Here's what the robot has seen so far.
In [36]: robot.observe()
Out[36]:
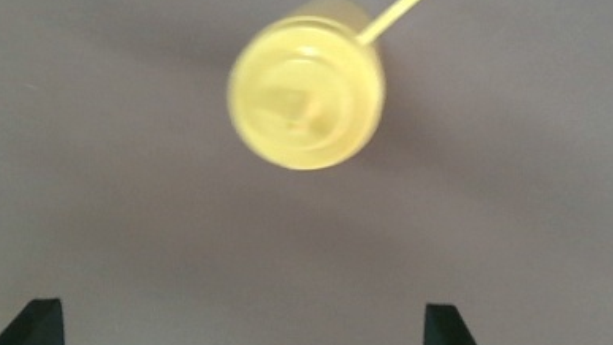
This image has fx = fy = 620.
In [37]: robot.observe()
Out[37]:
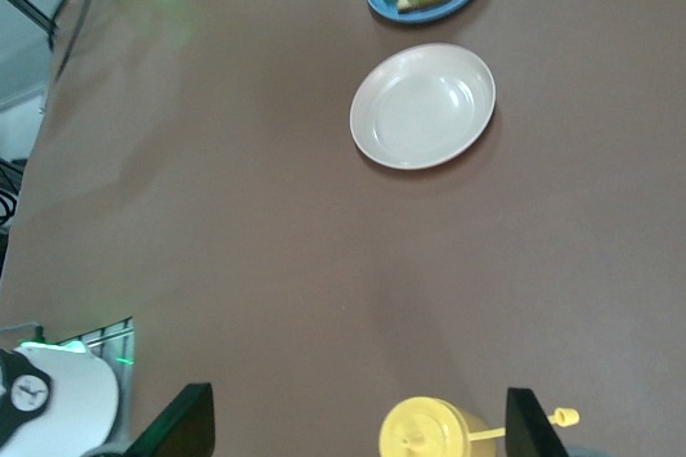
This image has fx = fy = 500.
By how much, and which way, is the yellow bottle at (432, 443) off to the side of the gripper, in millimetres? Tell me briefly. Roughly 36 mm right for the yellow bottle at (432, 443).
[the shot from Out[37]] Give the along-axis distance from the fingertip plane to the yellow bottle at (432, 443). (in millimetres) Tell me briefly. 154 mm from the fingertips.
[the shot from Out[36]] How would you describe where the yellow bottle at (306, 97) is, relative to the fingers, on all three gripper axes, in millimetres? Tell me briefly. It's 18 mm right, 49 mm up and 84 mm forward.
